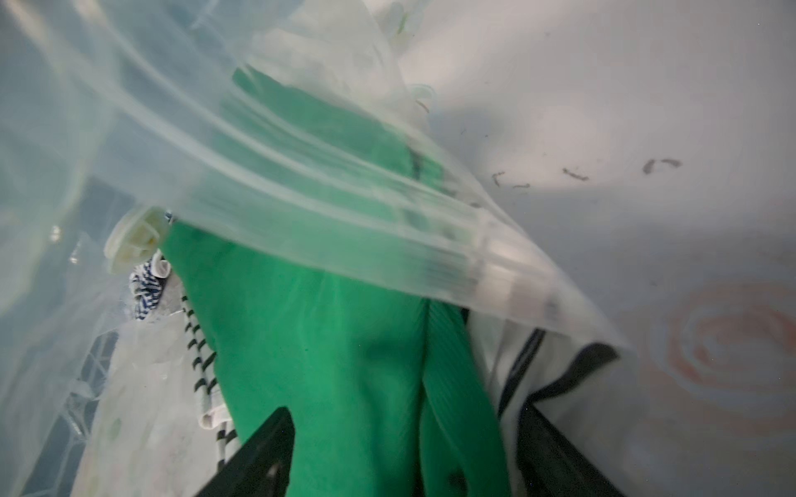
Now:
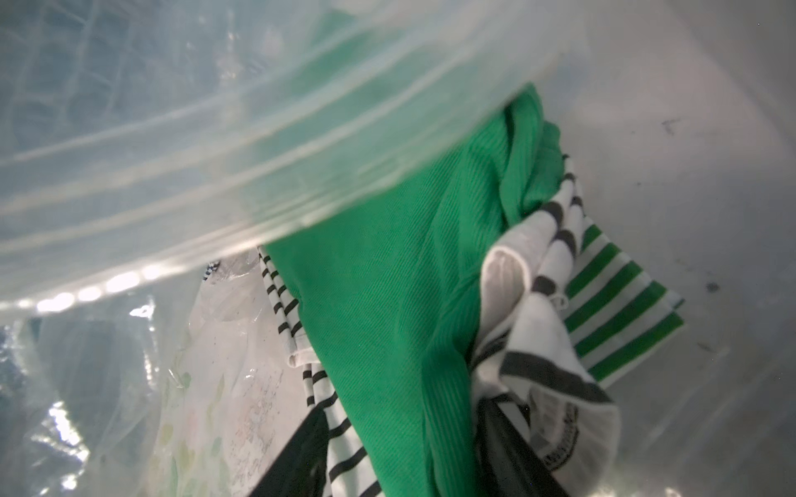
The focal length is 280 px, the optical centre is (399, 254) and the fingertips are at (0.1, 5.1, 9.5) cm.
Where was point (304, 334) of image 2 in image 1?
[219, 389]
